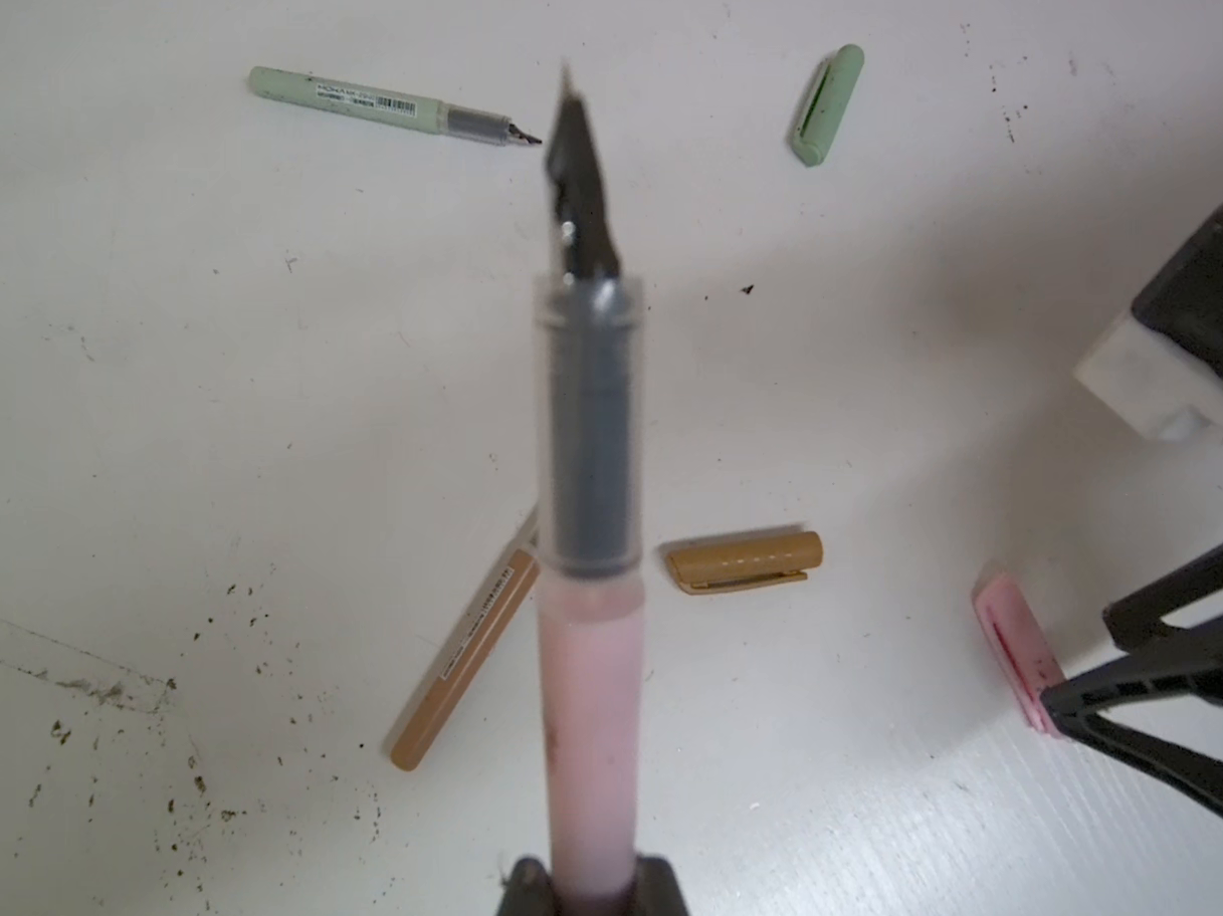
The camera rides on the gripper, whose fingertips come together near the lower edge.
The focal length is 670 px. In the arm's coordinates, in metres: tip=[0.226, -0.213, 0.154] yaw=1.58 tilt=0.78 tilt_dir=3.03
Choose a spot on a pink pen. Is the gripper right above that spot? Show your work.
Pink pen: at (588, 705)
Going straight down, the gripper lands at: (594, 894)
Offset right in the picture ≈ -0.004 m
Offset up in the picture ≈ 0.023 m
Picture right, in the arm's axes = (cos(yaw), sin(yaw)) = (cos(1.58), sin(1.58)) = (-0.009, 1.000)
Picture up, in the arm's axes = (-sin(yaw), cos(yaw)) = (-1.000, -0.009)
Move = offset right × picture right + offset up × picture up = -0.004 × (-0.009, 1.000) + 0.023 × (-1.000, -0.009) = (-0.023, -0.004) m
Goal = tip + move = (0.226, -0.213) + (-0.023, -0.004) = (0.203, -0.217) m
Distance to move = √((-0.023)² + (-0.004)²) = 0.023 m
Lined up (within 0.02 m)? 0.023 ≥ 0.02, so no
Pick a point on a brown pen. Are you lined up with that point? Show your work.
Brown pen: at (467, 665)
Going straight down, the gripper lands at: (594, 894)
Offset right in the picture ≈ -0.029 m
Offset up in the picture ≈ 0.042 m
Picture right, in the arm's axes = (cos(yaw), sin(yaw)) = (cos(1.58), sin(1.58)) = (-0.009, 1.000)
Picture up, in the arm's axes = (-sin(yaw), cos(yaw)) = (-1.000, -0.009)
Move = offset right × picture right + offset up × picture up = -0.029 × (-0.009, 1.000) + 0.042 × (-1.000, -0.009) = (-0.042, -0.029) m
Goal = tip + move = (0.226, -0.213) + (-0.042, -0.029) = (0.184, -0.242) m
Distance to move = √((-0.042)² + (-0.029)²) = 0.051 m
Lined up (within 0.02 m)? 0.051 ≥ 0.02, so no
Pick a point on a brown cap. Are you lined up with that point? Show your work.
Brown cap: at (744, 562)
Going straight down, the gripper lands at: (594, 894)
Offset right in the picture ≈ 0.070 m
Offset up in the picture ≈ 0.076 m
Picture right, in the arm's axes = (cos(yaw), sin(yaw)) = (cos(1.58), sin(1.58)) = (-0.009, 1.000)
Picture up, in the arm's axes = (-sin(yaw), cos(yaw)) = (-1.000, -0.009)
Move = offset right × picture right + offset up × picture up = 0.070 × (-0.009, 1.000) + 0.076 × (-1.000, -0.009) = (-0.077, 0.069) m
Goal = tip + move = (0.226, -0.213) + (-0.077, 0.069) = (0.149, -0.144) m
Distance to move = √((-0.077)² + 0.069²) = 0.103 m
Lined up (within 0.02 m)? 0.103 ≥ 0.02, so no
